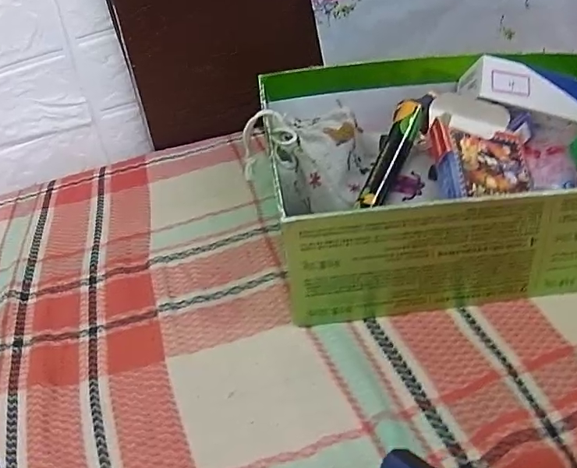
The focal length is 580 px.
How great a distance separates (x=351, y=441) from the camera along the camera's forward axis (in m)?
0.245

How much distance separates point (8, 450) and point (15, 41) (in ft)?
1.223

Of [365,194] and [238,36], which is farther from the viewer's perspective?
[238,36]

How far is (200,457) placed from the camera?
0.810ft

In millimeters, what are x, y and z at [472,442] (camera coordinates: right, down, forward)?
(84, 88, 235)

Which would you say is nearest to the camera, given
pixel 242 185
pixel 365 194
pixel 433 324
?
pixel 433 324

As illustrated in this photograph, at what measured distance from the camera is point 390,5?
0.523 meters

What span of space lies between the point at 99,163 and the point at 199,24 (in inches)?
6.68

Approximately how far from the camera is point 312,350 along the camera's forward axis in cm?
29.5

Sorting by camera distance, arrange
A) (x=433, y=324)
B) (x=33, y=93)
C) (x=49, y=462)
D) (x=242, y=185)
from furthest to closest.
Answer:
(x=33, y=93)
(x=242, y=185)
(x=433, y=324)
(x=49, y=462)

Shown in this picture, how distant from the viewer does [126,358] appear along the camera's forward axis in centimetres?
30.6

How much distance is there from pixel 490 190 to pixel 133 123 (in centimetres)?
35.3

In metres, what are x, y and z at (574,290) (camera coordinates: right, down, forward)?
(0.168, 0.027, 0.309)

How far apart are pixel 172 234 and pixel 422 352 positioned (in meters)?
0.198

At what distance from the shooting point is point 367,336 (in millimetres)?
298

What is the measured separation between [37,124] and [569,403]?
491 millimetres

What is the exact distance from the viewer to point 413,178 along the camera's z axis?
1.111ft

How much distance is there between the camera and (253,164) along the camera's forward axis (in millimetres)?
473

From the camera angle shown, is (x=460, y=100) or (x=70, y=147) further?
(x=70, y=147)

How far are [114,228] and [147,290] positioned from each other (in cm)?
9.2

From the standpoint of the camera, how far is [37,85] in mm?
492

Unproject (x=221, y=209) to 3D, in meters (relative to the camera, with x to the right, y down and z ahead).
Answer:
(-0.048, -0.018, 0.421)

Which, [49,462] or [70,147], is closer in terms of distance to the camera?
[49,462]
